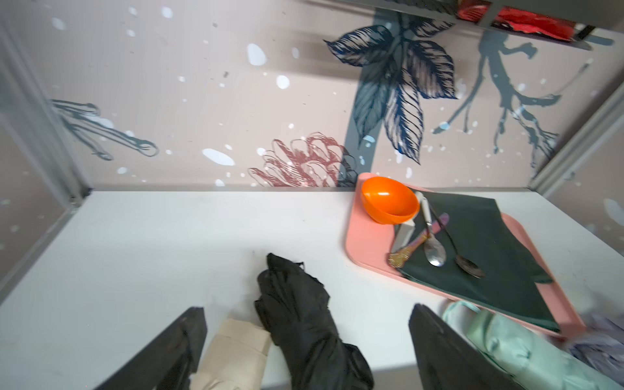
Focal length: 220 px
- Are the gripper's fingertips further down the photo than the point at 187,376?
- No.
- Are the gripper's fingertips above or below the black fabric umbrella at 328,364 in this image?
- In the image, the gripper's fingertips are above the black fabric umbrella at 328,364.
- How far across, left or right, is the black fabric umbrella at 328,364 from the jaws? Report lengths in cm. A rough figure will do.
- Should be 2 centimetres to the right.
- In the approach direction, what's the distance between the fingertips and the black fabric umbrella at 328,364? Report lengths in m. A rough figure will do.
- Approximately 0.06 metres.
